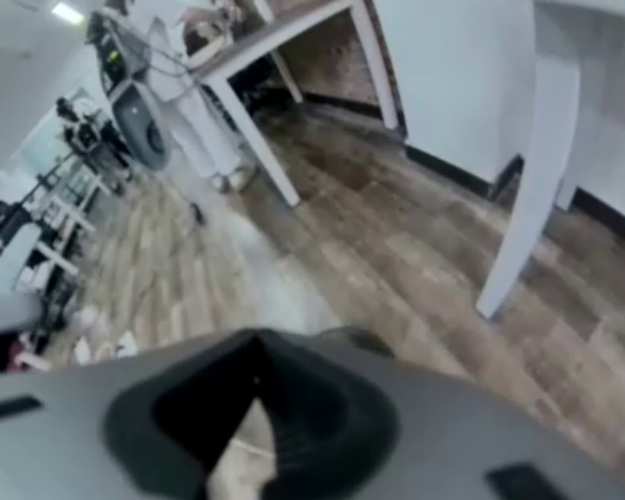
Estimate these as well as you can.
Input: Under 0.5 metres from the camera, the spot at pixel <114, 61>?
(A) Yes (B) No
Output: (B) No
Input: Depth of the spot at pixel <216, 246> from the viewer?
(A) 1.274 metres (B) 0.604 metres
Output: (A) 1.274 metres
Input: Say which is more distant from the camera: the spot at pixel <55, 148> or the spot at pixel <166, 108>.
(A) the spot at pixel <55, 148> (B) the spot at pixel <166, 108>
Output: (A) the spot at pixel <55, 148>
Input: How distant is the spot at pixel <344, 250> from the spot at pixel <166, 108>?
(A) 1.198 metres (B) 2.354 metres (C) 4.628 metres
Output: (A) 1.198 metres
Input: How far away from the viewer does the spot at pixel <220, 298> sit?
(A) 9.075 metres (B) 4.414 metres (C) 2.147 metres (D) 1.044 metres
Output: (D) 1.044 metres
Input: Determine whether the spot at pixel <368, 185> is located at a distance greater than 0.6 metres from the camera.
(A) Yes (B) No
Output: (A) Yes
